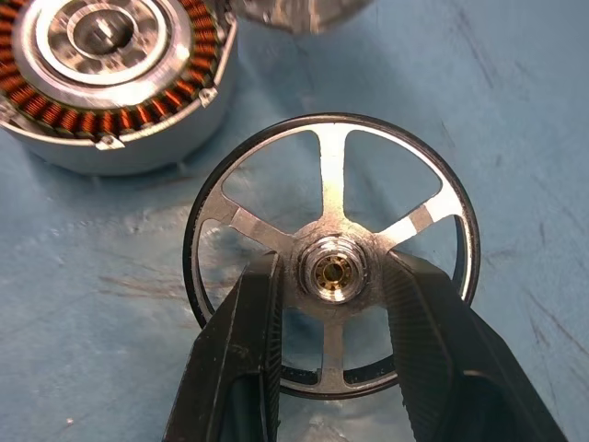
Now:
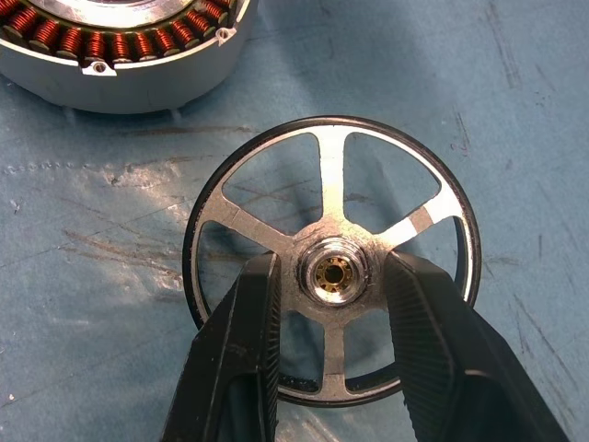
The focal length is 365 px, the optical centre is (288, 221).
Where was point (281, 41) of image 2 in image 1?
[265, 86]
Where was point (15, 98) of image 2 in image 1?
[52, 173]
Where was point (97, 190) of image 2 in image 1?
[122, 239]
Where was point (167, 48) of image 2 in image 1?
[162, 113]
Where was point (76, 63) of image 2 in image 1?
[91, 142]
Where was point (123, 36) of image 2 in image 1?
[126, 110]
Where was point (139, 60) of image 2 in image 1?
[140, 127]
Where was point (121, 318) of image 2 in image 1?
[152, 345]
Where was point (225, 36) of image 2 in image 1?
[207, 96]
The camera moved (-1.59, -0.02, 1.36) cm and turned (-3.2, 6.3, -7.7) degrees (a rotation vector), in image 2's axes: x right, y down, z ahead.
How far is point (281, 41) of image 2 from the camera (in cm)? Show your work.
Match in image 1: (265, 86)
Lens distortion: small
Without the rotation = (265, 86) rotated by (3.2, -6.3, 7.7) degrees = (244, 56)
Disparity in x = 244 - 281 = -37 px
Pixels from centre = 244 - 288 = -44 px
Depth = (focal length × move right - pixels from centre × move ahead) / disparity = (365 × (-1.59) - (-44) × 1.36) / (-37) = (-580.35 - (-59.84)) / (-37) = -520.51 / (-37) = 14.1 cm
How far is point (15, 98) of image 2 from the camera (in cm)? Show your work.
Match in image 1: (52, 173)
Lens distortion: small
Without the rotation = (52, 173) rotated by (3.2, -6.3, 7.7) degrees = (-2, 110)
Disparity in x = -2 - 15 = -17 px
Pixels from centre = -2 - 288 = -290 px
Depth = (focal length × move right - pixels from centre × move ahead) / disparity = (365 × (-1.59) - (-290) × 1.36) / (-17) = (-580.35 - (-394.4)) / (-17) = -185.95 / (-17) = 10.9 cm
